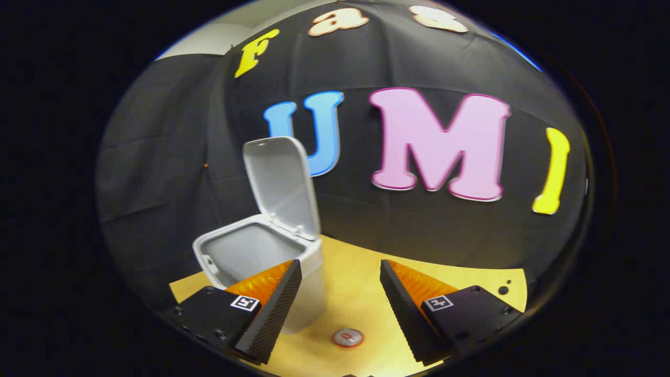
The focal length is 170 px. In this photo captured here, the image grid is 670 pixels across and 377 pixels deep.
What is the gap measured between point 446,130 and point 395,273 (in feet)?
1.20

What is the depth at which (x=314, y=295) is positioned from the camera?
0.28m

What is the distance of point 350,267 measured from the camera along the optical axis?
56.1 cm

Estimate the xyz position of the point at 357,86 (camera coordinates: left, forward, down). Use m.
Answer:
(-0.056, 0.369, -0.330)

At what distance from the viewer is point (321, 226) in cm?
71.0

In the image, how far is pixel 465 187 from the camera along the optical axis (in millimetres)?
328

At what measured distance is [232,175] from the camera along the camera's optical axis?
649mm

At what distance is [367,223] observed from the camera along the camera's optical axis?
56.1 centimetres

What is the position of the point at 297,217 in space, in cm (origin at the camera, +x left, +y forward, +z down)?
(7.0, 28.8, 4.9)

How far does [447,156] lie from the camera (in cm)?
32.3

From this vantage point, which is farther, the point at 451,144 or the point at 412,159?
the point at 412,159

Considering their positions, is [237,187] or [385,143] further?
[237,187]

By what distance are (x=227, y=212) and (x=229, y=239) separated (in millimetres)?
486

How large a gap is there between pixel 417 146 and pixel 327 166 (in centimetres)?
28.0

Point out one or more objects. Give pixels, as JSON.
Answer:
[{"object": "pop can", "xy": [347, 337]}]

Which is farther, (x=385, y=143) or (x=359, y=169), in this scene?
(x=359, y=169)

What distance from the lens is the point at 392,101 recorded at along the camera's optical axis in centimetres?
33.9

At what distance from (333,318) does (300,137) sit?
0.65 meters
